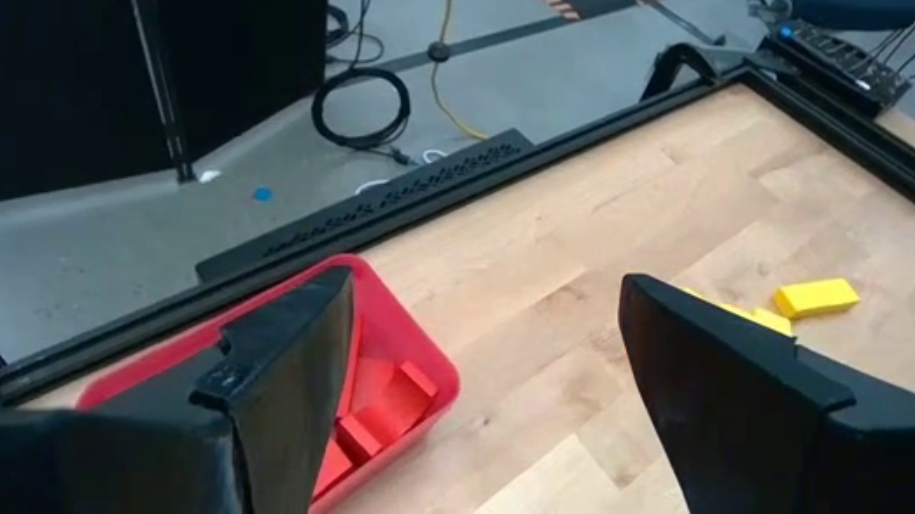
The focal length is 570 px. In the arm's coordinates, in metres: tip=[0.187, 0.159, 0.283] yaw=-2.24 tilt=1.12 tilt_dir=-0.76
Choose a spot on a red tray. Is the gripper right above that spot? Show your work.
Red tray: pixel (396, 341)
Going straight down, the gripper lands: below the picture
Error right in the picture ≈ 0.001 m
Error up in the picture ≈ 0.133 m
Picture right, in the arm's axes = (cos(yaw), sin(yaw)) = (cos(-2.24), sin(-2.24)) = (-0.620, -0.784)
Picture up, in the arm's axes = (-sin(yaw), cos(yaw)) = (0.784, -0.620)
Move = error right * picture right + error up * picture up = 0.001 * (-0.620, -0.784) + 0.133 * (0.784, -0.620) = (0.104, -0.083) m
Goal = tip + move = (0.187, 0.159) + (0.104, -0.083) = (0.291, 0.076) m
Length of the move = sqrt(0.104^2 + (-0.083)^2) = 0.133 m
Lined up (within 0.02 m)? 0.133 >= 0.02, so no
